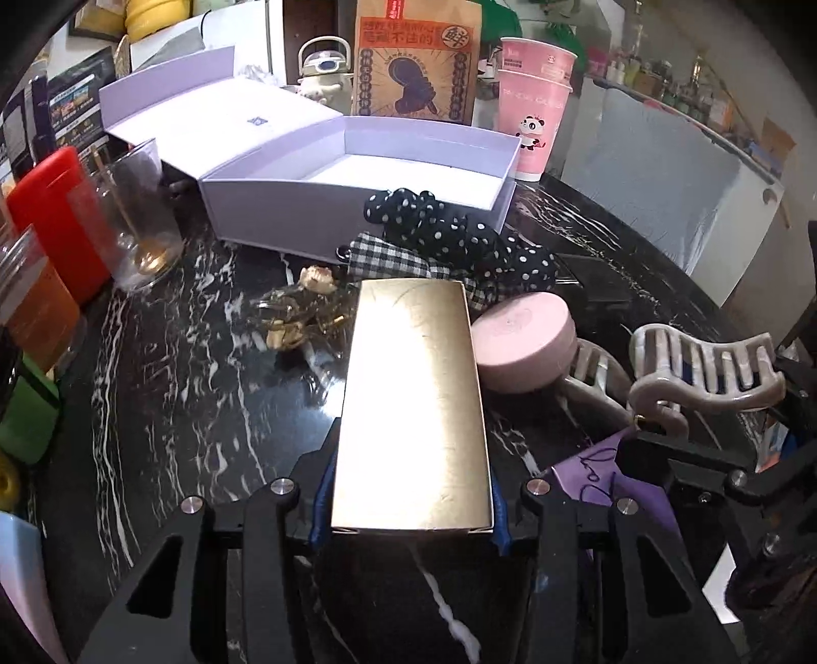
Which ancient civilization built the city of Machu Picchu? The Inca civilization
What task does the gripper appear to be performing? The gripper appears to be grasping an item from among the objects on the table.
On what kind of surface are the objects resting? They are resting on a glossy black tabletop with white marble-like veining.
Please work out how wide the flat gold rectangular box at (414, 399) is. I'd put it at 43 mm.
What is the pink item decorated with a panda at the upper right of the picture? It appears to be a stack of pink paper cups.
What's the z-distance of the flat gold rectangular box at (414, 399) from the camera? That's 96 mm.
